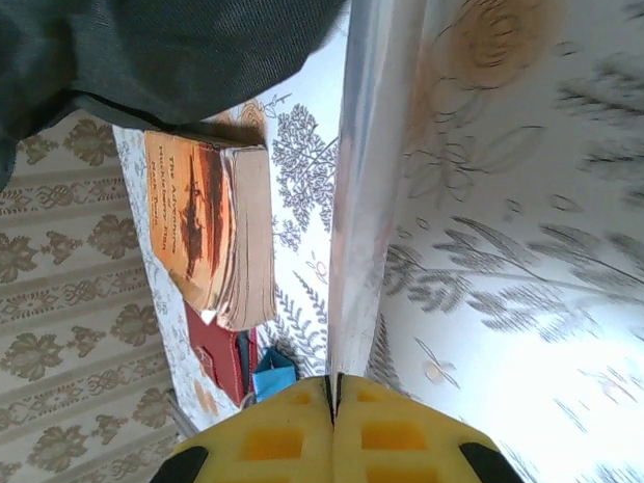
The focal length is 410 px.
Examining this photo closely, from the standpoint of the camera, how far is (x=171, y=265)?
314 millimetres

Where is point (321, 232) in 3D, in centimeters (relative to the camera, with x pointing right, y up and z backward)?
(0.0, 0.4, -19.4)

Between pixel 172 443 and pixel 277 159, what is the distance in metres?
0.632

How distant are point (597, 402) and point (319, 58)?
15.3cm

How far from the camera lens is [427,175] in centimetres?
13.6

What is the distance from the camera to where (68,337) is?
582 millimetres

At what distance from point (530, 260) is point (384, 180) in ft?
0.164

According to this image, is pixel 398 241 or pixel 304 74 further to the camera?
pixel 304 74

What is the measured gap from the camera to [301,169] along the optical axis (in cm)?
19.6

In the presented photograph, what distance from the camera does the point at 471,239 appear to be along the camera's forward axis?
127mm

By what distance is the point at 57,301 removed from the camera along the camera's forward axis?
0.575 m

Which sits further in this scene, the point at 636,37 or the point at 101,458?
the point at 101,458

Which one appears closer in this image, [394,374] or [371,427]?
[371,427]

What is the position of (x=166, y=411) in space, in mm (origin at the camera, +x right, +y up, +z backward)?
(-255, -279, -662)

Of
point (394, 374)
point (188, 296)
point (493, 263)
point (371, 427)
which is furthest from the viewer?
point (188, 296)

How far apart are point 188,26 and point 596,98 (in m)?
0.121

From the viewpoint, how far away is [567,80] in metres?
0.095

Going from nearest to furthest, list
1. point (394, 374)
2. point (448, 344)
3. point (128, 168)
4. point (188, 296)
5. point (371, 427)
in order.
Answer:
point (371, 427)
point (448, 344)
point (394, 374)
point (188, 296)
point (128, 168)

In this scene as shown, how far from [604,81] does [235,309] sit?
199 millimetres

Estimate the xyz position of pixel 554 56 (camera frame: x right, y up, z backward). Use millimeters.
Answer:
(56, 45, -96)

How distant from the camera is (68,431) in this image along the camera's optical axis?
584mm

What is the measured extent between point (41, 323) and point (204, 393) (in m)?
0.287

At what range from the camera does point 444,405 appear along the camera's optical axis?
0.152m
